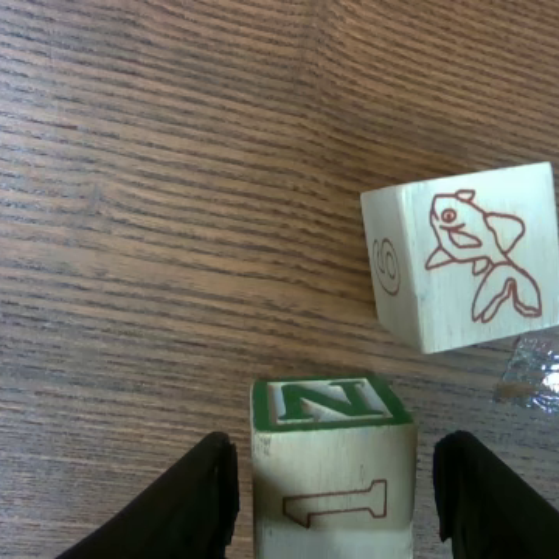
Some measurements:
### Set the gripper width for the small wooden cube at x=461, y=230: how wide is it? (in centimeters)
It measures about 3.7 cm.

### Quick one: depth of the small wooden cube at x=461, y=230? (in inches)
I'd estimate 3.5 in.

